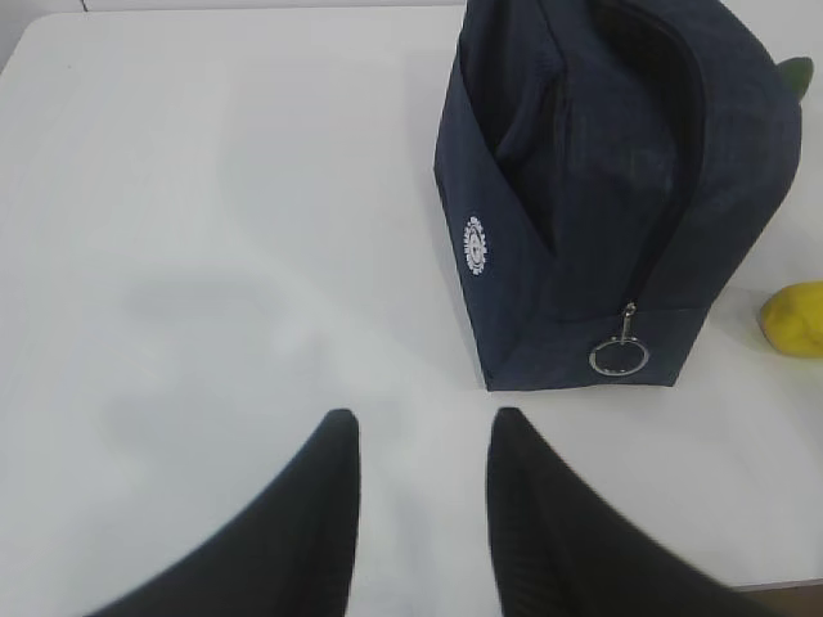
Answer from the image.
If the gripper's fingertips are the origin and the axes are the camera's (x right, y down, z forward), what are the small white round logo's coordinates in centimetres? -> (3.5, -5.3, 23.9)
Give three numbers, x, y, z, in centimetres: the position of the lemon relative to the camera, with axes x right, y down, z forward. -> (23.0, 1.4, 38.5)
